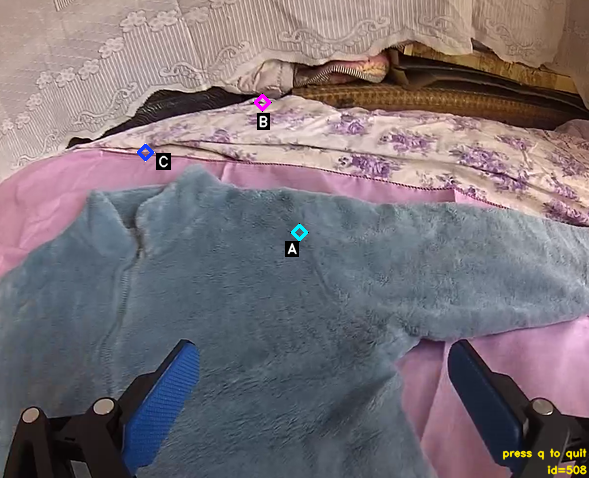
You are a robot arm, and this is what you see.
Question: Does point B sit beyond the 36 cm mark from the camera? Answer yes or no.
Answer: yes

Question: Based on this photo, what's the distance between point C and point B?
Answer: 21.1 cm

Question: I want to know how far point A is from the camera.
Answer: 23.5 cm

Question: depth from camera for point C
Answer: 37.8 cm

